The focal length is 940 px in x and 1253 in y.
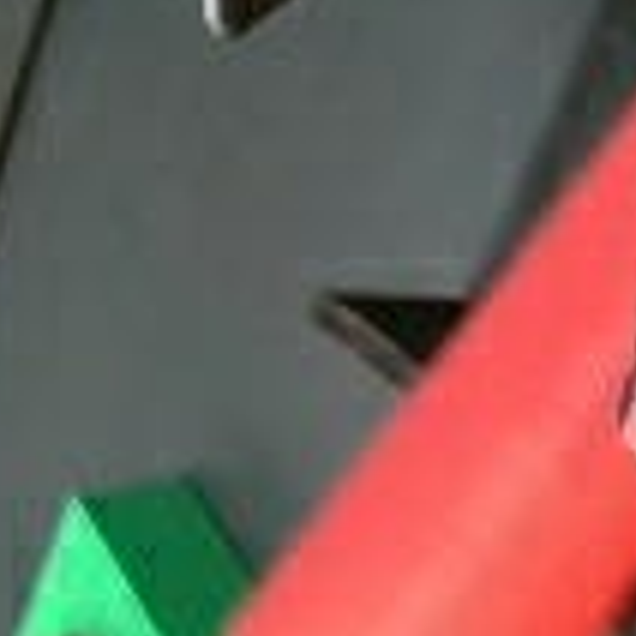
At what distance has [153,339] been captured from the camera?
36.0cm

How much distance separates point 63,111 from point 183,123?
68mm

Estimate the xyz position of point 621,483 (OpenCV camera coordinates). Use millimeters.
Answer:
(57, 23, 172)

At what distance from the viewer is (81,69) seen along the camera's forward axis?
385 millimetres

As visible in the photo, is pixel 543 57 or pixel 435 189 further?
pixel 435 189

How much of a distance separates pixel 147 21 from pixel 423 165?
0.131m

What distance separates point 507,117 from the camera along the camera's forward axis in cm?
27.1

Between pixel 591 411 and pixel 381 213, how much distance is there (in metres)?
0.134

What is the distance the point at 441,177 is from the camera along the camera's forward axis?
0.933 feet

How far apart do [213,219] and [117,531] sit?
0.293 ft

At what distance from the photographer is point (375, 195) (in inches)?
11.78

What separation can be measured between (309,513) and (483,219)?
0.096 meters

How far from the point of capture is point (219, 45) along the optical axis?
34.0 cm

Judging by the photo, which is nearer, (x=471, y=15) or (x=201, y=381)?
(x=471, y=15)

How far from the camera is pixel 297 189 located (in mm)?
318

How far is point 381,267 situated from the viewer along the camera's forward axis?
298 millimetres

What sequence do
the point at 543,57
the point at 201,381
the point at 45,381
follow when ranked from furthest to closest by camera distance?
the point at 45,381
the point at 201,381
the point at 543,57

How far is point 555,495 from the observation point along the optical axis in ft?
0.558

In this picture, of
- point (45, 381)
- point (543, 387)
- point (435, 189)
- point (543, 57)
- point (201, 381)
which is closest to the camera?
point (543, 387)

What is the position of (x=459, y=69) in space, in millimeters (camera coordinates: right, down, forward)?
(42, -56, 281)

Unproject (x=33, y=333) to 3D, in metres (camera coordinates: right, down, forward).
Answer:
(-0.119, 0.005, 0.404)

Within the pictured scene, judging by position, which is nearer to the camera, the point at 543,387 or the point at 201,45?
the point at 543,387

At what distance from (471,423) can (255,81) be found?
17.7 centimetres
